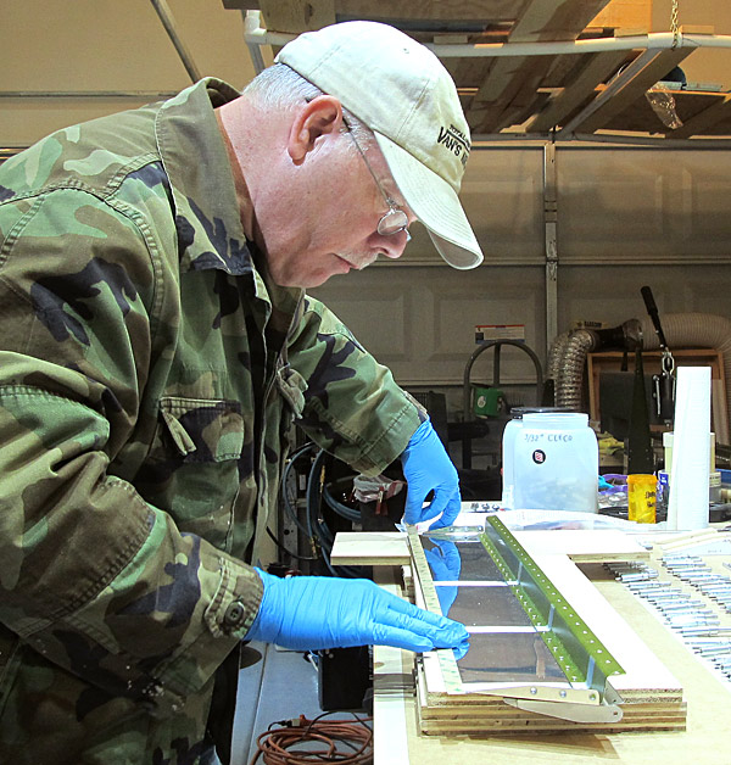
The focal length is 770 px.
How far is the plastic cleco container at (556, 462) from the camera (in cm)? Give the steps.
Opposite edges: (550, 412), (550, 510)
Actual span ≈ 24.5 cm
Span in the image = 510 − 412 = 98 px
Distance = focal length × actual span ÷ span in the image = 770 × 24.5 ÷ 98 = 192.5 cm
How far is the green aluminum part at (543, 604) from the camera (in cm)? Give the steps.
Opposite edges: (482, 534), (604, 685)
Actual span ≈ 26.8 cm
Span in the image = √((604 − 482)² + (685 − 534)²) = 194 px
Distance = focal length × actual span ÷ span in the image = 770 × 26.8 ÷ 194 = 106.4 cm
